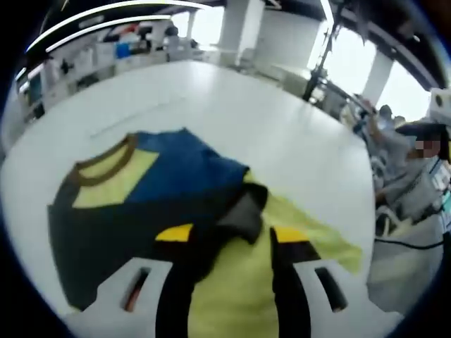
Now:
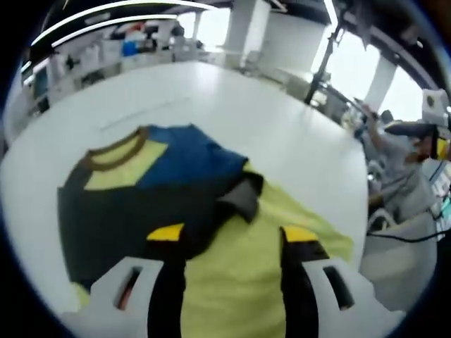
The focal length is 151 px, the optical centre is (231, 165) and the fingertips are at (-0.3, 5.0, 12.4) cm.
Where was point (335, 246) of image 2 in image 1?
[343, 257]
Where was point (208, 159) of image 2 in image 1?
[204, 167]
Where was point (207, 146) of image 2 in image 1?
[202, 152]
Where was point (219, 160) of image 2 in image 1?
[217, 168]
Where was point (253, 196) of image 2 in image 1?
[256, 212]
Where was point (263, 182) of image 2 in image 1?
[267, 195]
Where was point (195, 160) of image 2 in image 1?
[189, 170]
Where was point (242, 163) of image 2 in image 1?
[242, 172]
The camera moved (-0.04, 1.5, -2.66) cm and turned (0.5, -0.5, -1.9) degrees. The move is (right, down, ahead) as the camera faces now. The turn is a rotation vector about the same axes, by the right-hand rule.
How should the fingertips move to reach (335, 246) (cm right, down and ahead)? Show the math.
In image 1: (343, 257)
Lens distortion: too large to triangulate
Depth by eye ~ 16.6 cm
Right of the camera ~ 16.1 cm
Down from the camera ~ 12.6 cm
Offset = (right, down, depth) - fingertips = (16.1, 12.6, 16.6) - (-0.3, 5.0, 12.4) = (16.4, 7.6, 4.2) cm
Between the fingers? no
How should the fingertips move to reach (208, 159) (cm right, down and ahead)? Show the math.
In image 1: (204, 167)
Lens distortion: small
Without the rotation = (204, 167) rotated by (-0.5, 0.5, 1.9) degrees = (205, 167)
Disparity in y = 167 - 159 = 8 px, too small to triangulate
Depth by eye ~ 23.2 cm
Right of the camera = (x - centre x) * depth / focal length = (208 - 231) * 23.2 / 151 = -3.5 cm
Down from the camera = (y - centre y) * depth / focal length = (159 - 165) * 23.2 / 151 = -0.9 cm
Offset = (right, down, depth) - fingertips = (-3.5, -0.9, 23.2) - (-0.3, 5.0, 12.4) = (-3.2, -5.9, 10.8) cm
Between the fingers? no
